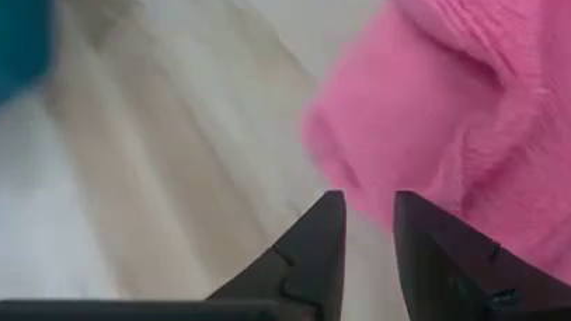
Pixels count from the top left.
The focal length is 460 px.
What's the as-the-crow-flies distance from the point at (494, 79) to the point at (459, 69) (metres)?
The point at (459, 69) lies at a distance from the point at (494, 79) of about 0.010 metres.
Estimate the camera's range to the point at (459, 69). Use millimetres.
Relative to the camera, the point at (459, 69) sits at a depth of 120 millimetres.
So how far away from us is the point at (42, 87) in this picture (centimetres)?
The camera is separated from the point at (42, 87) by 28.3 centimetres.
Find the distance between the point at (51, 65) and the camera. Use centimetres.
Looking through the camera, the point at (51, 65) is about 28.0 centimetres away.
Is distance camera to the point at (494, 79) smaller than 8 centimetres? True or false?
False
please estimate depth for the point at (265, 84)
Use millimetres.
The point at (265, 84) appears at a camera distance of 198 millimetres.
